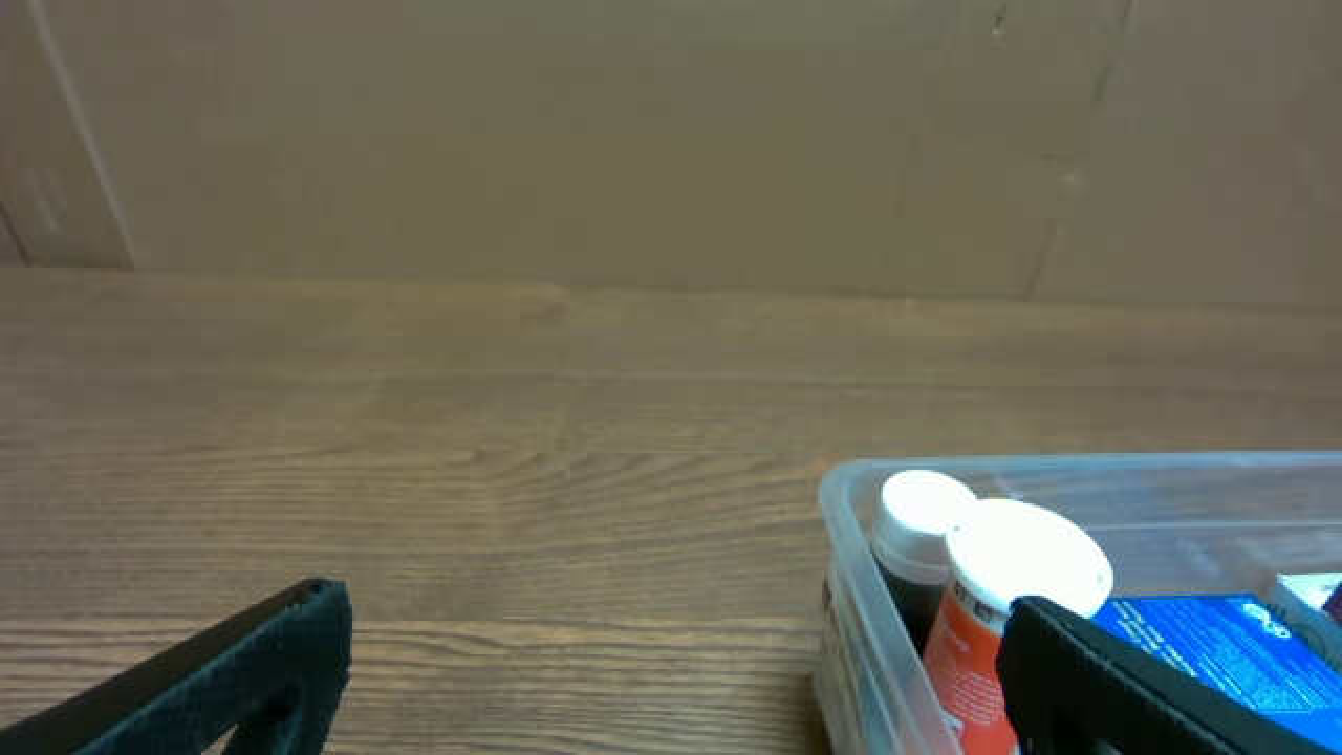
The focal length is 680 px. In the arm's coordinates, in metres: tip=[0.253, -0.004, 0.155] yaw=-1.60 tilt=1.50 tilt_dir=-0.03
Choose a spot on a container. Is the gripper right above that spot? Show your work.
Container: pixel (1204, 521)
Where the gripper would land: below the image
Offset right in the image ~ 0.223 m
Offset up in the image ~ 0.145 m
Image right, in the arm's axes = (cos(yaw), sin(yaw)) = (cos(-1.60), sin(-1.60)) = (-0.029, -1.000)
Image up, in the arm's axes = (-sin(yaw), cos(yaw)) = (1.000, -0.029)
Move = offset right * image right + offset up * image up = 0.223 * (-0.029, -1.000) + 0.145 * (1.000, -0.029) = (0.139, -0.227) m
Goal = tip + move = (0.253, -0.004) + (0.139, -0.227) = (0.392, -0.231) m
Distance to move = sqrt(0.139**2 + (-0.227)**2) = 0.266 m
Lined up (within 0.02 m)? 0.266 >= 0.02, so no
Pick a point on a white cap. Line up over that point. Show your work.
White cap: pixel (925, 495)
Where the gripper would land: below the image
Offset right in the image ~ 0.080 m
Offset up in the image ~ 0.094 m
Image right, in the arm's axes = (cos(yaw), sin(yaw)) = (cos(-1.60), sin(-1.60)) = (-0.029, -1.000)
Image up, in the arm's axes = (-sin(yaw), cos(yaw)) = (1.000, -0.029)
Move = offset right * image right + offset up * image up = 0.080 * (-0.029, -1.000) + 0.094 * (1.000, -0.029) = (0.092, -0.083) m
Goal = tip + move = (0.253, -0.004) + (0.092, -0.083) = (0.345, -0.087) m
Distance to move = sqrt(0.092**2 + (-0.083)**2) = 0.124 m
Lined up before moving (within 0.02 m)? 0.124 >= 0.02, so no
